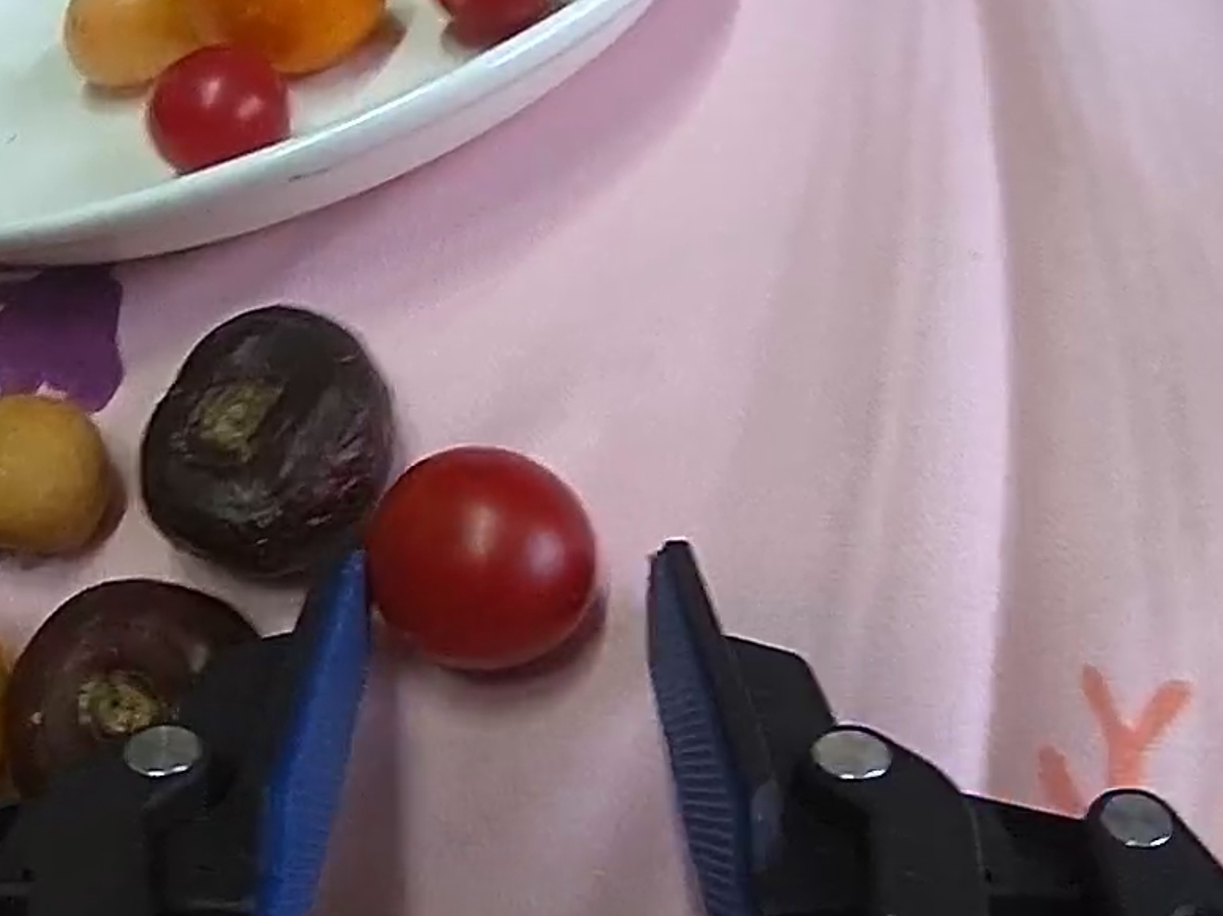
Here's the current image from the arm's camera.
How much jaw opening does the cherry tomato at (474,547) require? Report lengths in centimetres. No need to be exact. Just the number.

3

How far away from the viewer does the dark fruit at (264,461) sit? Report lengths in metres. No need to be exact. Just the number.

0.13

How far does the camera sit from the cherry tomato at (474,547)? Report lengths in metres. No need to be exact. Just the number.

0.11

